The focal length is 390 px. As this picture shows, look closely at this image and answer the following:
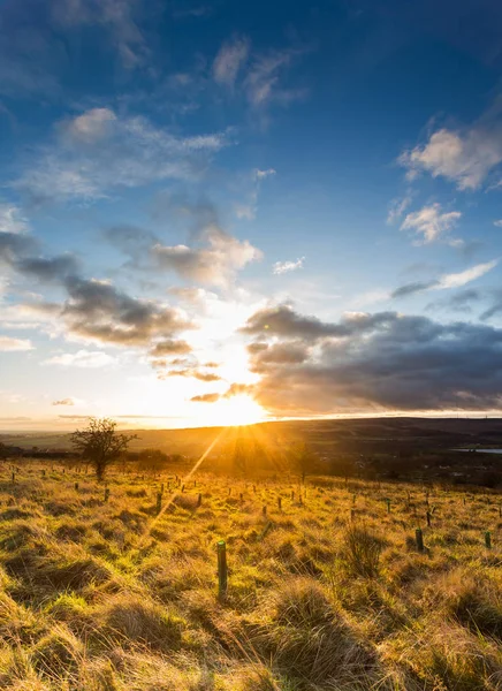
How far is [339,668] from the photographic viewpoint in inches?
220

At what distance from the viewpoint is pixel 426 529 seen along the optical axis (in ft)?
63.5

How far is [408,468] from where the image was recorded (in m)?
78.5

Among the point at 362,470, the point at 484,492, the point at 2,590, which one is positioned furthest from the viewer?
the point at 362,470

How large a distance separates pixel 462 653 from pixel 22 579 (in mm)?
8911

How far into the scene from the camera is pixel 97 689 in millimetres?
4863

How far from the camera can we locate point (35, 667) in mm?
5512

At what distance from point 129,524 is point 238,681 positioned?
1151cm

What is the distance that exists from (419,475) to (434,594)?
66.8 metres

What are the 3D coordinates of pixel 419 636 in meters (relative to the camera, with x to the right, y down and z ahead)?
(2.75, 4.74, 6.30)

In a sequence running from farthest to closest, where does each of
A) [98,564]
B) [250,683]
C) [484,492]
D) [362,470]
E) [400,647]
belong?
[362,470] → [484,492] → [98,564] → [400,647] → [250,683]

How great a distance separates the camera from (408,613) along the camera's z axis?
7.77m

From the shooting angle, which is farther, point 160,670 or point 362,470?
point 362,470

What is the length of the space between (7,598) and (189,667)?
4.15 metres

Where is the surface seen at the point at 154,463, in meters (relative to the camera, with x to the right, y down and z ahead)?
(-18.22, 22.36, 73.19)

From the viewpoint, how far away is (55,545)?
1066 centimetres

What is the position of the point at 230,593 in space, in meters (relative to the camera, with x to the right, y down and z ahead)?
(-0.46, 5.71, 8.89)

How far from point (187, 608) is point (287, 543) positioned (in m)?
5.86

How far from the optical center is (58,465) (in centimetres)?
5500

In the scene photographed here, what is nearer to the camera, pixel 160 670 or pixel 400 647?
pixel 160 670

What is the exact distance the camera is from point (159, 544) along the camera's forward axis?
13.0 m

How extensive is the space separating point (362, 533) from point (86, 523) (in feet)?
32.1

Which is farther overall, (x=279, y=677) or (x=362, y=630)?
(x=362, y=630)
